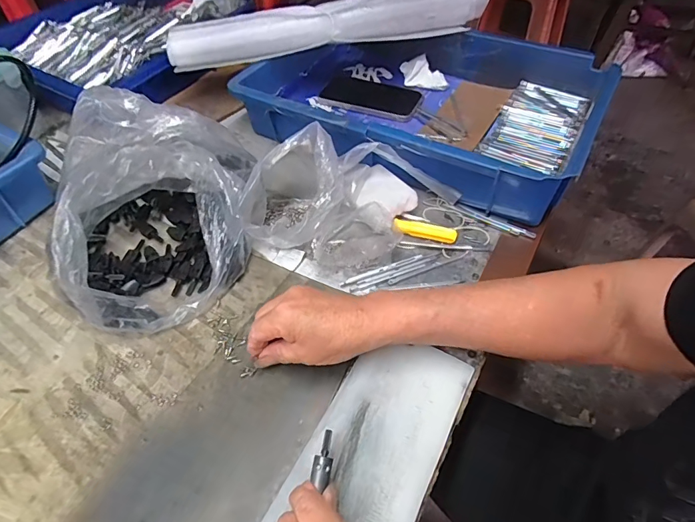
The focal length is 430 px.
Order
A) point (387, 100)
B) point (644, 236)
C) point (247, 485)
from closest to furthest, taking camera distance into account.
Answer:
point (247, 485)
point (387, 100)
point (644, 236)

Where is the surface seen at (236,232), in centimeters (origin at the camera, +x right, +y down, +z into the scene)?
(-11.1, -2.9, 43.4)

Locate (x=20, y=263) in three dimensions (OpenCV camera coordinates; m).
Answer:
(-0.351, 0.003, 0.463)

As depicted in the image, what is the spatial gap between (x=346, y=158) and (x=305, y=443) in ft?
0.955

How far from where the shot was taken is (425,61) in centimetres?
64.3

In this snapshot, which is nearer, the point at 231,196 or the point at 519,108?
the point at 231,196

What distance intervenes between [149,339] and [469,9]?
565mm

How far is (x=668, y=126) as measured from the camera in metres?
1.495

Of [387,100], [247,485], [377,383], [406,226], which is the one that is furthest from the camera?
[387,100]

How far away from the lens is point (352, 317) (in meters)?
0.338

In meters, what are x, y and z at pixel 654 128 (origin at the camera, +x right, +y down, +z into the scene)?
(1.055, -0.457, 1.488)

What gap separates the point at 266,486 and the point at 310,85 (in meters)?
0.551

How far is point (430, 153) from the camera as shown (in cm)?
45.5

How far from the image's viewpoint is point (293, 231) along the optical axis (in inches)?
17.16

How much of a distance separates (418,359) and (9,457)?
336mm

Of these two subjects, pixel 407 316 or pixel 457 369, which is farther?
pixel 457 369

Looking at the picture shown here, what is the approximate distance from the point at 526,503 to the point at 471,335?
194 millimetres

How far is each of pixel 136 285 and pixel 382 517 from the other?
0.998 ft

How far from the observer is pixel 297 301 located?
0.336 meters

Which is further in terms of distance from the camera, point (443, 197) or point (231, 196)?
point (443, 197)

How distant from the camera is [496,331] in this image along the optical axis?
33.1 centimetres

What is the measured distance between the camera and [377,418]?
0.343 m

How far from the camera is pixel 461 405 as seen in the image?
0.352 meters
